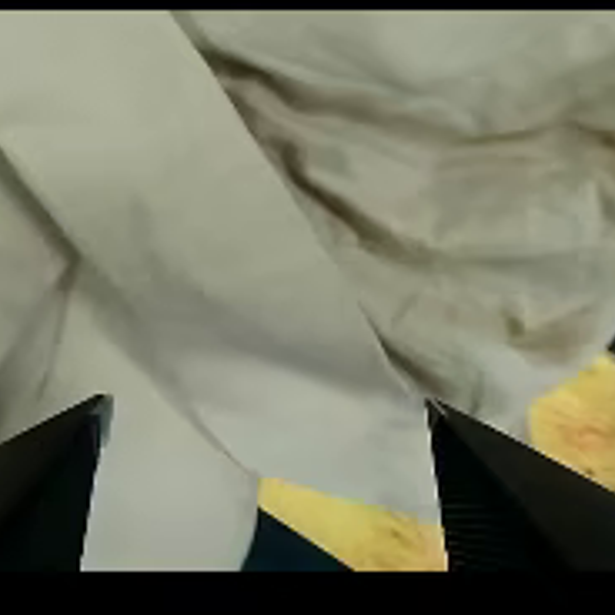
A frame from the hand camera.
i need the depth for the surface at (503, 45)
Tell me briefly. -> 24.2cm from the camera.
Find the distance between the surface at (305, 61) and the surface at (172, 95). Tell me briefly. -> roughly 4.4cm
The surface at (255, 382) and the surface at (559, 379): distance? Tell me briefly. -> Roughly 9.9cm in a straight line.
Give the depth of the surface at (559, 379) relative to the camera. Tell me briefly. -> Roughly 24.9cm.
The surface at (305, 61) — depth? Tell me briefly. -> Around 24.6cm.
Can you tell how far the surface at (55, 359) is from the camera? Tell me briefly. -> Looks like 26.8cm.
